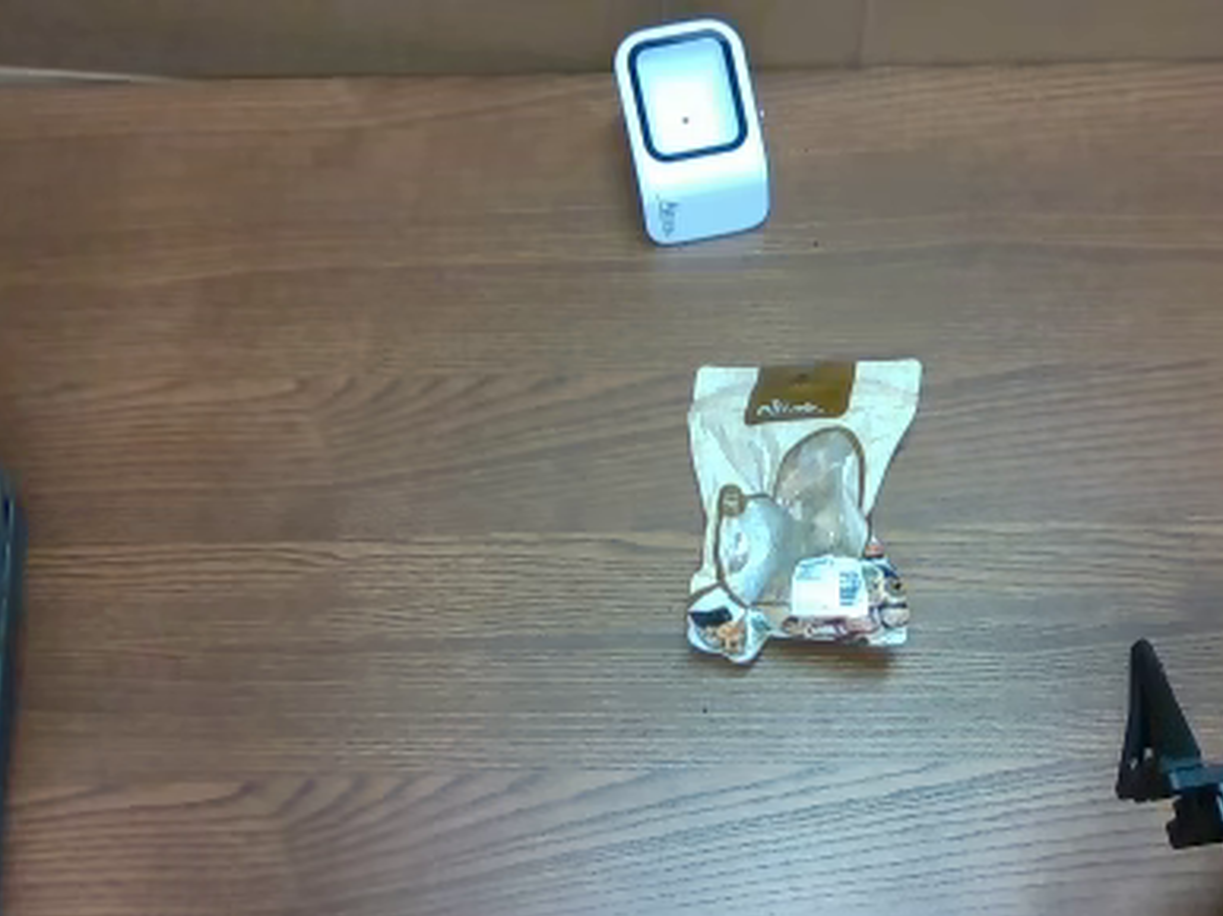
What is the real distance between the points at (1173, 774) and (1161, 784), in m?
0.007
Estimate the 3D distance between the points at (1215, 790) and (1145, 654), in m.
0.082
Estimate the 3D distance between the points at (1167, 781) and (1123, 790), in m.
0.054
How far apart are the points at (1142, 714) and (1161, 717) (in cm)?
3.7
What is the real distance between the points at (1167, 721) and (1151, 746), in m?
0.016
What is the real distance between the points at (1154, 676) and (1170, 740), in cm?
4.0
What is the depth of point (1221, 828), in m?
0.704
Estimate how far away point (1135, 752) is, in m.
0.740
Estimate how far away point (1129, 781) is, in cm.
72.9
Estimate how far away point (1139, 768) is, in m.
0.731
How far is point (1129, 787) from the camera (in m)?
0.725
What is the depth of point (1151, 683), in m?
0.721
